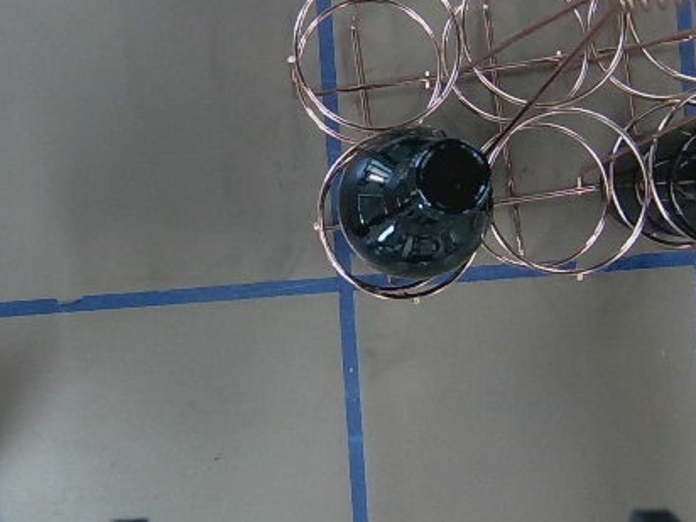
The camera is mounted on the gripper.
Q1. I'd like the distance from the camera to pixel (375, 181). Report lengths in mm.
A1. 345 mm

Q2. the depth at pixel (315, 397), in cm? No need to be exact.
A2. 52 cm

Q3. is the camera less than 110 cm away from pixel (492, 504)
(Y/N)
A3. Y

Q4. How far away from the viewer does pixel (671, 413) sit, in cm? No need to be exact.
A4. 53 cm

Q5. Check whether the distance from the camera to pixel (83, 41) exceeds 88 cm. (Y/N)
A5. N

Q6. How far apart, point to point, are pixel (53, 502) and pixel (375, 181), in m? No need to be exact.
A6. 0.33 m

